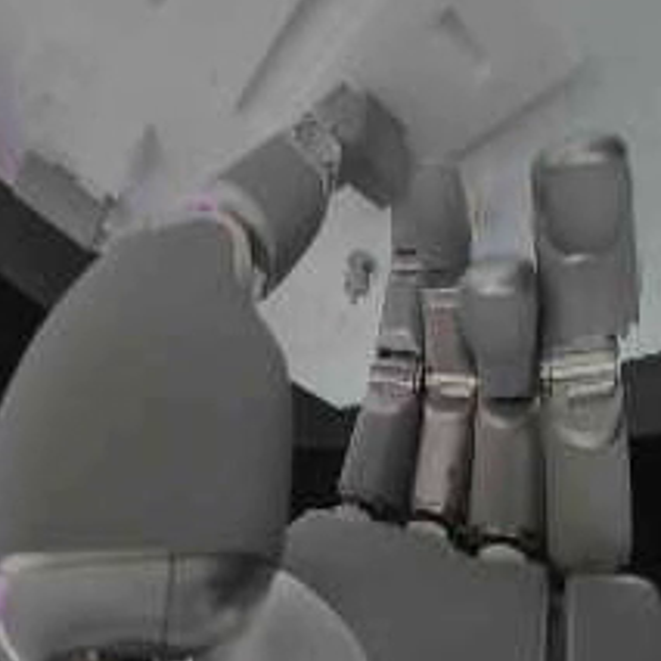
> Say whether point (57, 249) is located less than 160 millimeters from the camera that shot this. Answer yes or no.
No.
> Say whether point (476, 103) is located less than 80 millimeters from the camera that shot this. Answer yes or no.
No.
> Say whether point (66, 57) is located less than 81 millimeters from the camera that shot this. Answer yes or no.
No.
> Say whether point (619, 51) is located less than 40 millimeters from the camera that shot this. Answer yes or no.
No.
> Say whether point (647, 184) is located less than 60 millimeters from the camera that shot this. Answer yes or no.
No.
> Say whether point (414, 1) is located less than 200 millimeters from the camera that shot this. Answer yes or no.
Yes.
